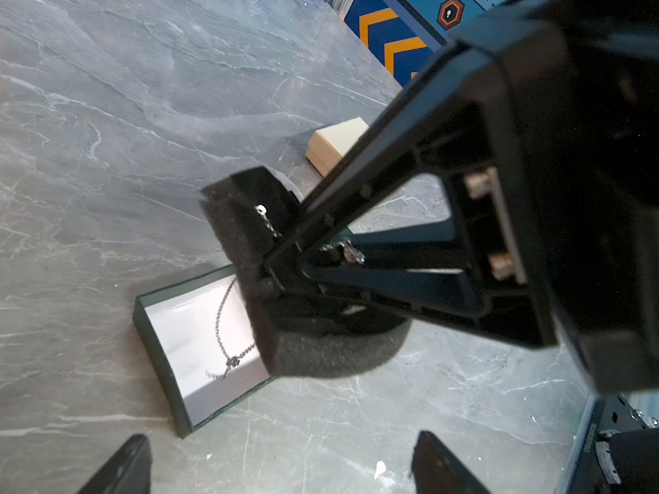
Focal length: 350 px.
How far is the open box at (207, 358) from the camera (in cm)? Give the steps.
True size: about 9.1 cm
Edge pixels: (178, 282), (226, 409)
Size in the image = sqrt((226 - 178)^2 + (409 - 282)^2) = 136 px
Distance = focal length * true size / size in the image = 350 * 9.1 / 136 = 23.4 cm
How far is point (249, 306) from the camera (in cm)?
11.6
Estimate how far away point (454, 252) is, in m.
0.115
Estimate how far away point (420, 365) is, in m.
0.323
